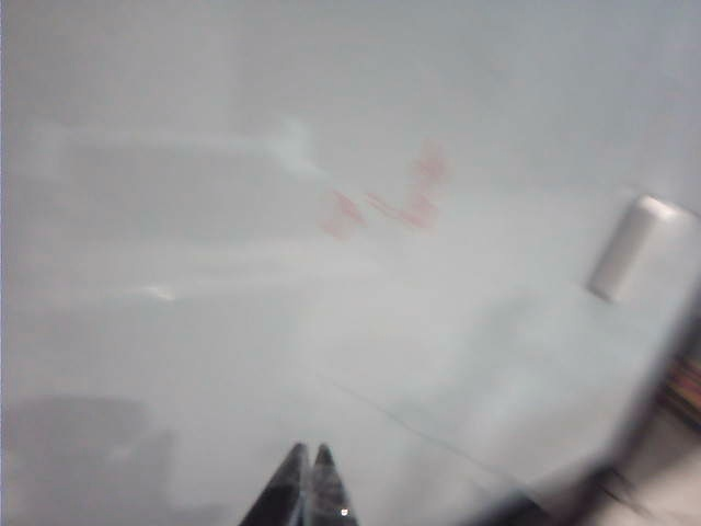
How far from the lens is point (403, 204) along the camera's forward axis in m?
0.38

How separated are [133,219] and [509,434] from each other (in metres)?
0.55

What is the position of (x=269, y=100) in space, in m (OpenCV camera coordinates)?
(-0.052, -0.095, 0.287)

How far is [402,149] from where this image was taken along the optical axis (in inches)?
13.97

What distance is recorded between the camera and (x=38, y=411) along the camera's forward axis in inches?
11.42

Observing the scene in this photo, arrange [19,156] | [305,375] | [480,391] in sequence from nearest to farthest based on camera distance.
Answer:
1. [19,156]
2. [305,375]
3. [480,391]

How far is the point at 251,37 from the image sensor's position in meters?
0.27

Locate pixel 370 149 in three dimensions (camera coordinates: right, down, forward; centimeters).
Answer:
(0.8, -7.8, 34.0)

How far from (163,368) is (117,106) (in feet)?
0.54

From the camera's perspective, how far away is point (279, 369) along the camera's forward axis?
15.00 inches

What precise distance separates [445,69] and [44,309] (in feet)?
0.95

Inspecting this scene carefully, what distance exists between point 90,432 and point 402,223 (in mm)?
255

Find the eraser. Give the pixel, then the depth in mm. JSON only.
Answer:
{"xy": [634, 247], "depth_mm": 605}

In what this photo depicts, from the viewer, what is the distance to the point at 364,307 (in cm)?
40.2

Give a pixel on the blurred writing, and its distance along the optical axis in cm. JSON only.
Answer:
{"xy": [416, 216], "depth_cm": 39.0}

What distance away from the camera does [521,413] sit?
64.4 cm

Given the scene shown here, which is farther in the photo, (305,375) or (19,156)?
(305,375)

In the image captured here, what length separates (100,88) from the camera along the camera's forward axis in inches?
9.45
